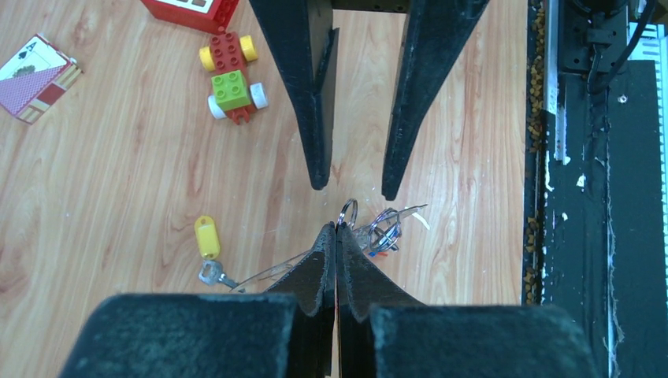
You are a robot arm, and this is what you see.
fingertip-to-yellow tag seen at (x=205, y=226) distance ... 0.260 metres
